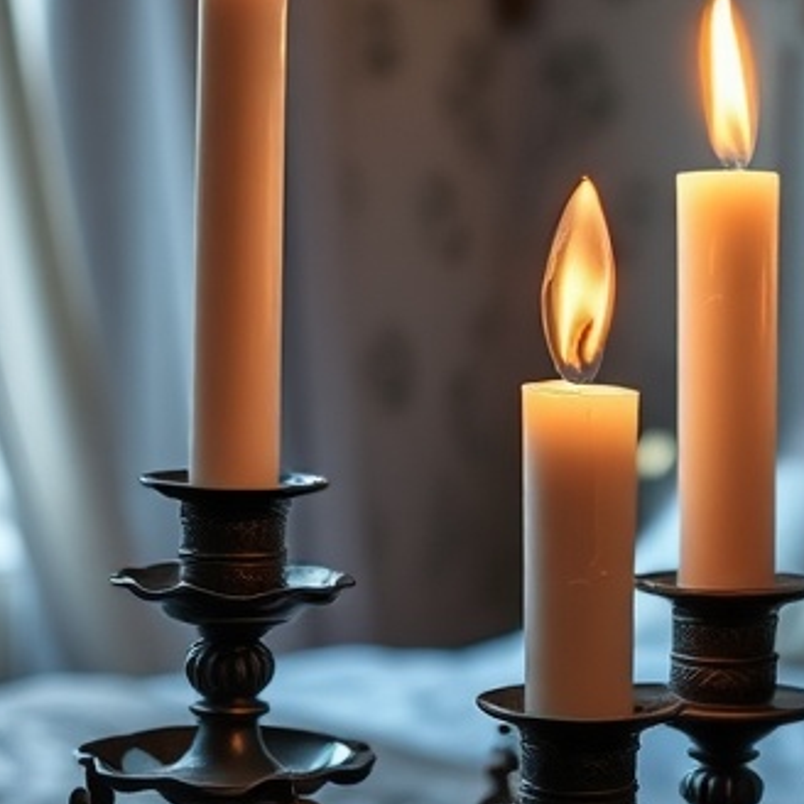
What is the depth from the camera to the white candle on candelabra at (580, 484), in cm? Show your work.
Edges: (580, 185), (580, 723)
Actual size across the line of sight: about 17.6 cm
Size in pixels = 723 - 185 = 538 px
Focal length: about 2590 px
Depth = focal length * actual size / size in pixels = 2590 * 17.6 / 538 = 84.7 cm
